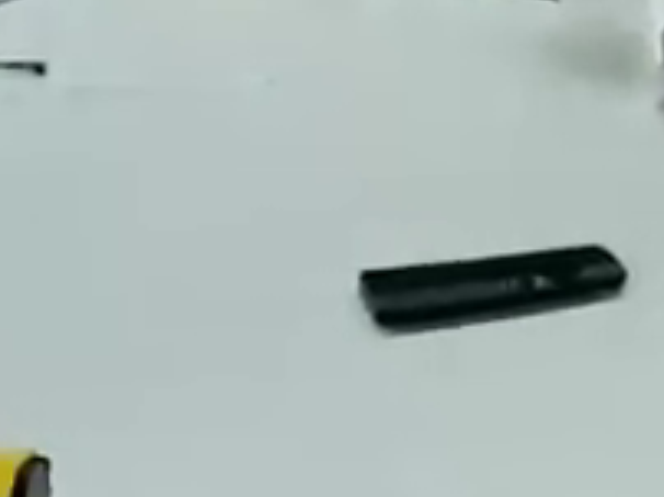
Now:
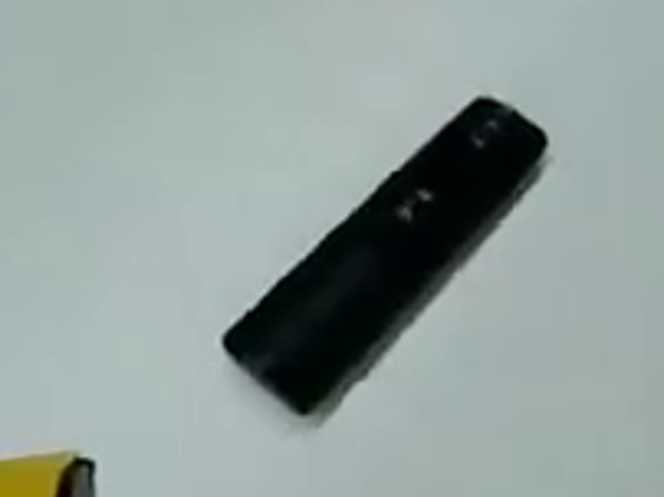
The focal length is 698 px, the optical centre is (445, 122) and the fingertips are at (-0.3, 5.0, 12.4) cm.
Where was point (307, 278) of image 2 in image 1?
[431, 275]
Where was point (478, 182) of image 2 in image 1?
[568, 278]
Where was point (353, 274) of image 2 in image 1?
[463, 290]
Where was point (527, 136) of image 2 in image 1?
[616, 272]
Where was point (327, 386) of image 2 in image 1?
[411, 323]
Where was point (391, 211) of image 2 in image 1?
[504, 273]
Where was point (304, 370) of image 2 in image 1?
[404, 316]
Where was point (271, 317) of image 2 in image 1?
[399, 282]
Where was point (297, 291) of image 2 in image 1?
[422, 279]
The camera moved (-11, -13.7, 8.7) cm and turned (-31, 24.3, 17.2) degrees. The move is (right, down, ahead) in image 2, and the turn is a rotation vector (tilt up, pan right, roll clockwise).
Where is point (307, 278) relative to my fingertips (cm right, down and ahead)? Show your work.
Same point in image 1: (431, 275)
Lens distortion: small
Without the rotation = (431, 275) rotated by (31, -24.3, -17.2) degrees = (96, -70)
Parallax in y = -70 - 278 = -348 px
Pixels from centre = -70 - 122 = -192 px
Depth = (focal length * move down - pixels from centre * move ahead) / parallax = (698 * (-13.7) - (-192) * 8.7) / (-348) = (-9562.6 - (-1670.4)) / (-348) = -7892.2 / (-348) = 22.7 cm
Right of the camera ≈ -4.6 cm
Down from the camera ≈ 5.2 cm
From the fingertips = (right, down, depth) - fingertips = (-4.6, 5.2, 22.7) - (-0.3, 5.0, 12.4) = (-4.3, 0.2, 10.3) cm
Would the fingertips close on that exact spot? no
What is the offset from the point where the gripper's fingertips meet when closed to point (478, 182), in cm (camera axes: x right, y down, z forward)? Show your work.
Same point in image 1: (568, 278)
Lens distortion: small
Without the rotation = (568, 278) rotated by (31, -24.3, -17.2) degrees = (245, -109)
Parallax in y = -109 - 182 = -291 px
Pixels from centre = -109 - 122 = -231 px
Depth = (focal length * move down - pixels from centre * move ahead) / parallax = (698 * (-13.7) - (-231) * 8.7) / (-291) = (-9562.6 - (-2009.7)) / (-291) = -7552.9 / (-291) = 26.0 cm
Right of the camera = (x - centre x) * depth / focal length = (478 - 445) * 26.0 / 698 = 1.2 cm
Down from the camera = (y - centre y) * depth / focal length = (182 - 122) * 26.0 / 698 = 2.2 cm
From the fingertips = (right, down, depth) - fingertips = (1.2, 2.2, 26.0) - (-0.3, 5.0, 12.4) = (1.5, -2.8, 13.6) cm
Would the fingertips close on that exact spot? no
